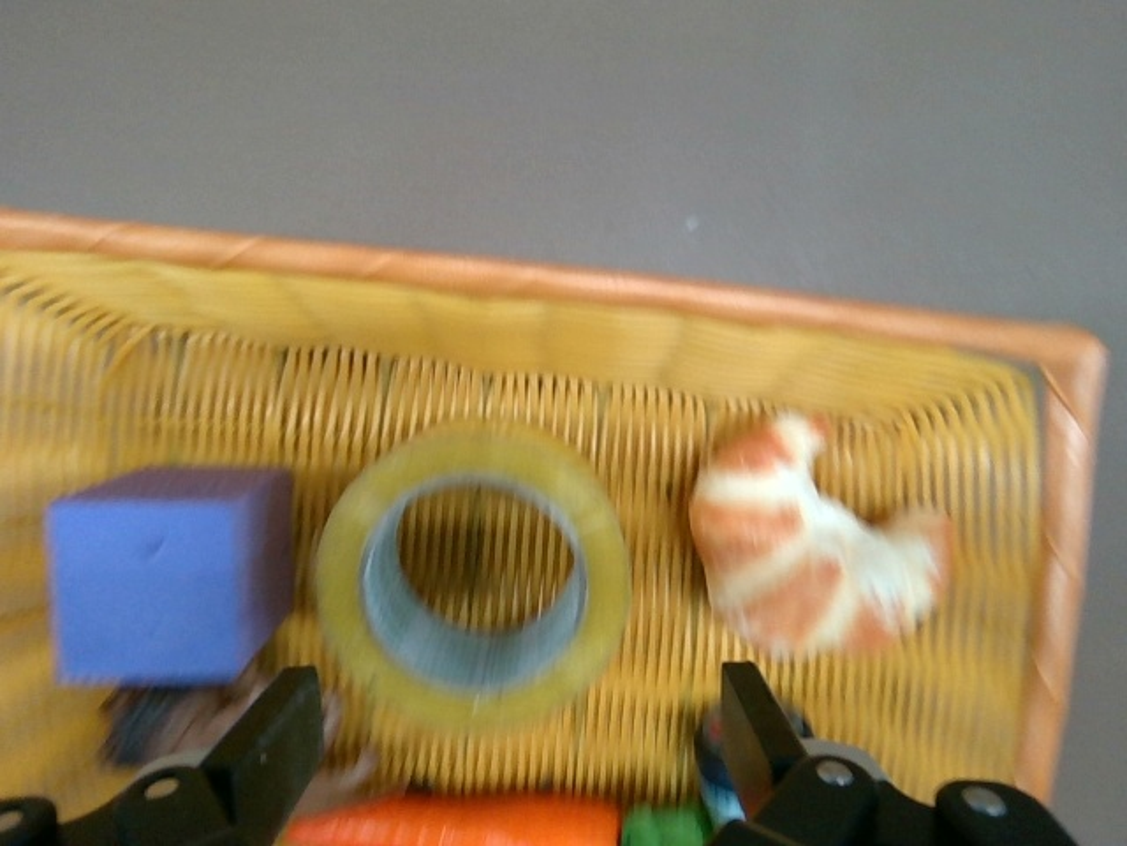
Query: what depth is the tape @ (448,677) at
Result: 9.8 inches from the camera.
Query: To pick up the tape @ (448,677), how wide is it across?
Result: Roughly 4.3 inches.
